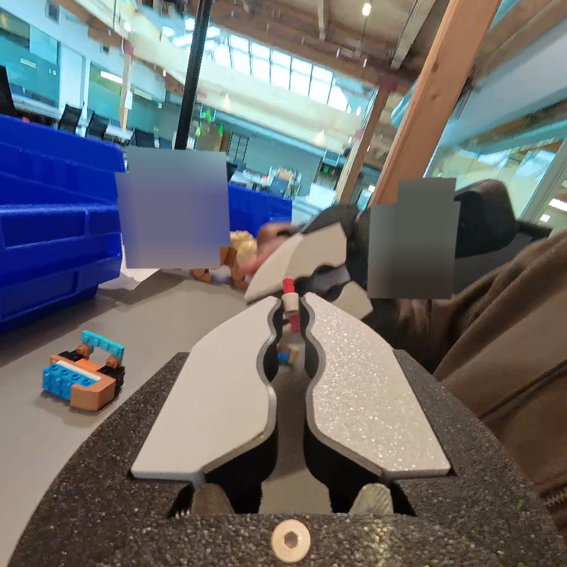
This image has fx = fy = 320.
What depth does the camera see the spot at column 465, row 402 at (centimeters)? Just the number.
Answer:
22.6
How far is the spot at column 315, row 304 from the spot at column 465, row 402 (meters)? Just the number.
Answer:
0.185
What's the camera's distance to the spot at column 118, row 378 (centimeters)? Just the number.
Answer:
22.3
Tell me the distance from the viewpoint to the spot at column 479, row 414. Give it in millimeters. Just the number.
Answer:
204
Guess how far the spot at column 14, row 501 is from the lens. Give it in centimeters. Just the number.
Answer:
14.4
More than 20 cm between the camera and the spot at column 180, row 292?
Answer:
Yes
